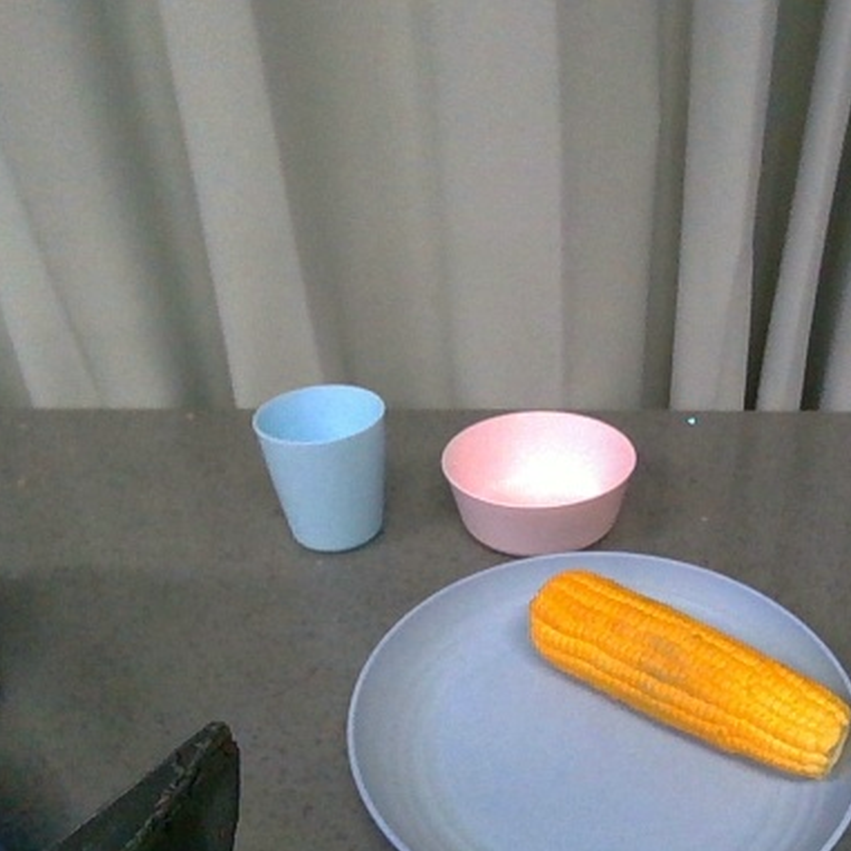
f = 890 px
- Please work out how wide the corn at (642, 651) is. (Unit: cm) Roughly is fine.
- About 5 centimeters.
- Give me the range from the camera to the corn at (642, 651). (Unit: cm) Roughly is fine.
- The corn at (642, 651) sits about 40 centimeters away.
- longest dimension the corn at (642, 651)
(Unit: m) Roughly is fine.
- Estimated 0.15 meters.
